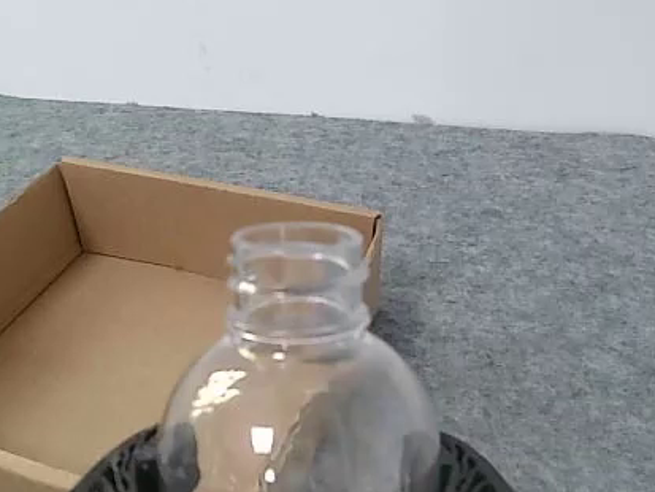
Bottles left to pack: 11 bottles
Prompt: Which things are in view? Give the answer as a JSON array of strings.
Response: ["clear bottle", "cardboard box", "grey surface", "white wall", "dark gripper fingers"]

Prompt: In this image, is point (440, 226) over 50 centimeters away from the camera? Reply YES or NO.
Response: NO.

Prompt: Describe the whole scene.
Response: A clear, uncapped bottle is in the foreground, with dark gripper parts on either side of it. Behind it to the left, an open brown cardboard box sits on a mottled grey surface. A plain white wall runs along the back.

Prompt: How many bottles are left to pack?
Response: There are 11 bottles left to pack.

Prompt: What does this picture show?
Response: A clear bottle without a cap is seen up close between dark gripper fingers, with an open cardboard box on a grey surface behind it.

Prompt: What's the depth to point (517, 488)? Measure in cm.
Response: 24.3 centimeters.

